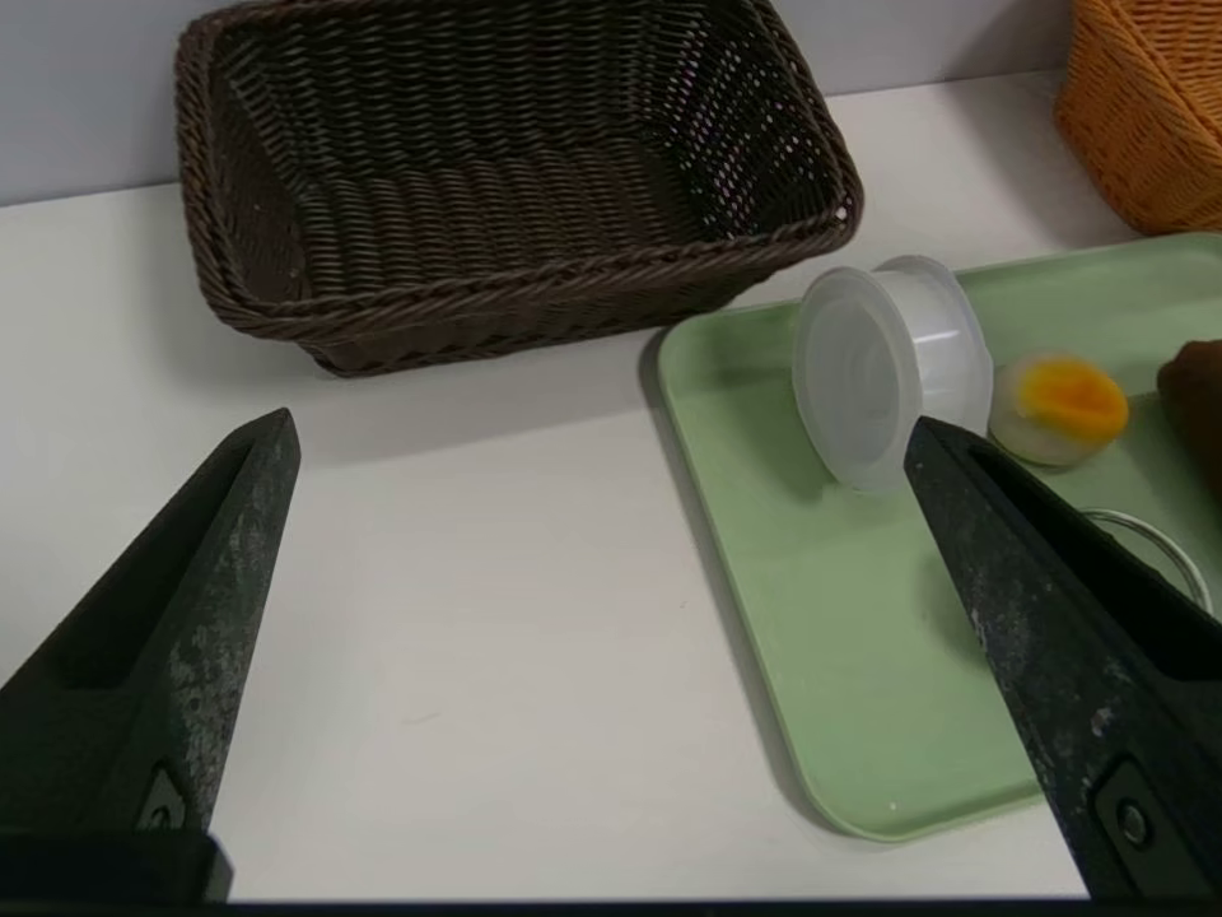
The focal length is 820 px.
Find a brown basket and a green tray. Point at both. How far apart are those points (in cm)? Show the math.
Brown basket: pixel (494, 176), depth ~ 48.9 cm
Green tray: pixel (908, 753), depth ~ 35.8 cm
Gap in the image plane ~ 35.2 cm
Depth gap = 48.9 - 35.8 = 13.1 cm
Distance = sqrt(gap in the image plane**2 + depth gap**2) = sqrt(35.2**2 + 13.1**2) = 37.6 cm
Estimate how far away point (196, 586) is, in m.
0.085
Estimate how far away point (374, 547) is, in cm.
39.5
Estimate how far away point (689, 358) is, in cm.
44.6
